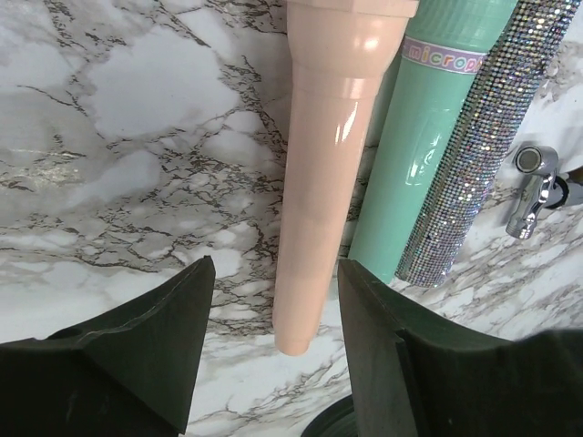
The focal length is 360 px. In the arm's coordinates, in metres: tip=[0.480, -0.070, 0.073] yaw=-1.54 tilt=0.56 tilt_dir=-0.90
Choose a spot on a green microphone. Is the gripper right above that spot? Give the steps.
Green microphone: at (427, 155)
Where the gripper would land: (237, 211)
Error right in the image ≈ 0.087 m
Error up in the image ≈ 0.030 m
Image right, in the arm's axes = (cos(yaw), sin(yaw)) = (cos(-1.54), sin(-1.54)) = (0.031, -1.000)
Image up, in the arm's axes = (-sin(yaw), cos(yaw)) = (1.000, 0.031)
Move = error right · image right + error up · image up = 0.087 · (0.031, -1.000) + 0.030 · (1.000, 0.031) = (0.033, -0.086) m
Goal = tip + move = (0.480, -0.070) + (0.033, -0.086) = (0.513, -0.156) m
Length of the move = √(0.033² + (-0.086)²) = 0.092 m
Lined up (within 0.02 m)? 0.092 ≥ 0.02, so no
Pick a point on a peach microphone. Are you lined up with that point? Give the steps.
Peach microphone: at (319, 182)
Where the gripper would land: (237, 211)
Error right in the image ≈ 0.030 m
Error up in the image ≈ 0.025 m
Image right, in the arm's axes = (cos(yaw), sin(yaw)) = (cos(-1.54), sin(-1.54)) = (0.031, -1.000)
Image up, in the arm's axes = (-sin(yaw), cos(yaw)) = (1.000, 0.031)
Move = error right · image right + error up · image up = 0.030 · (0.031, -1.000) + 0.025 · (1.000, 0.031) = (0.026, -0.029) m
Goal = tip + move = (0.480, -0.070) + (0.026, -0.029) = (0.506, -0.099) m
Length of the move = √(0.026² + (-0.029)²) = 0.039 m
Lined up (within 0.02 m)? 0.039 ≥ 0.02, so no
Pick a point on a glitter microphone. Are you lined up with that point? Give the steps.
Glitter microphone: at (483, 137)
Where the gripper would land: (237, 211)
Error right in the image ≈ 0.120 m
Error up in the image ≈ 0.035 m
Image right, in the arm's axes = (cos(yaw), sin(yaw)) = (cos(-1.54), sin(-1.54)) = (0.031, -1.000)
Image up, in the arm's axes = (-sin(yaw), cos(yaw)) = (1.000, 0.031)
Move = error right · image right + error up · image up = 0.120 · (0.031, -1.000) + 0.035 · (1.000, 0.031) = (0.039, -0.119) m
Goal = tip + move = (0.480, -0.070) + (0.039, -0.119) = (0.519, -0.189) m
Length of the move = √(0.039² + (-0.119)²) = 0.125 m
Lined up (within 0.02 m)? 0.125 ≥ 0.02, so no
